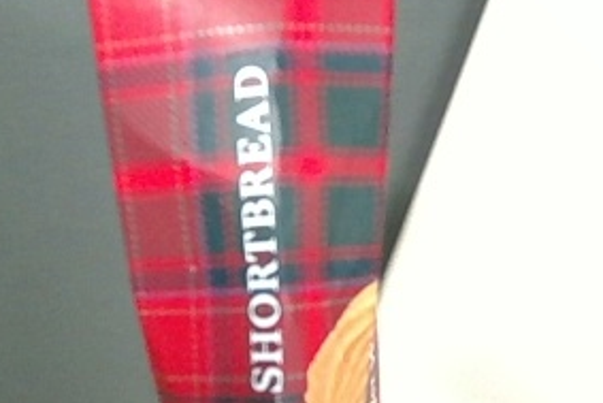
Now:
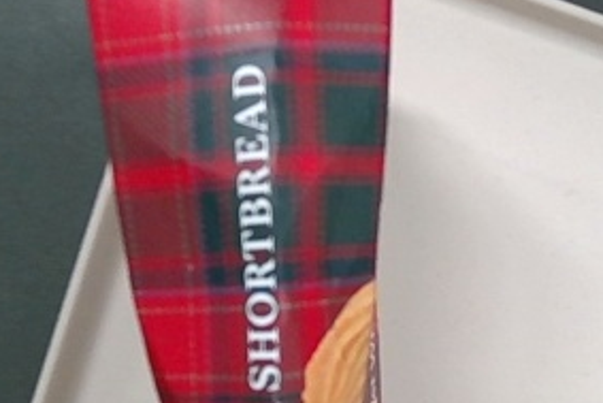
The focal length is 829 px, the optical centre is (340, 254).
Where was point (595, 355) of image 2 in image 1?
out of view
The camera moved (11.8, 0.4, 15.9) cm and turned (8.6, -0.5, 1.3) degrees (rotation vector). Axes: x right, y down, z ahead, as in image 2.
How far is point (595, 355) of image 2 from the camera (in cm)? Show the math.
In image 1: out of view, so can't triangulate
Depth: about 25.2 cm
